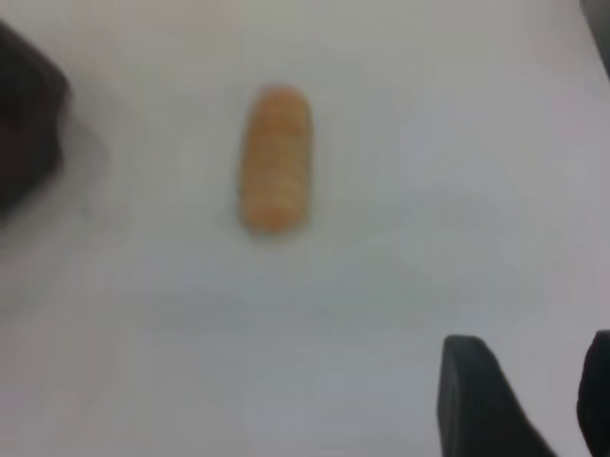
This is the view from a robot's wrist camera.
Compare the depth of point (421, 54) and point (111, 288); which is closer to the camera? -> Point (111, 288) is nearer the lens.
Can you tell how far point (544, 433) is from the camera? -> Roughly 423 millimetres.
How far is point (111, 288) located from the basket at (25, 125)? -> Roughly 155 millimetres in a straight line.
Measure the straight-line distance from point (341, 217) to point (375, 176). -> I'd say 55 millimetres.
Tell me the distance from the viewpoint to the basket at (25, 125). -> Close to 493 millimetres.
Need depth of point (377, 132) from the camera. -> Its depth is about 568 millimetres.
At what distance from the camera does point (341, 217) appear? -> About 522 millimetres.
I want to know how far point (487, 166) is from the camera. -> 544 millimetres, roughly.
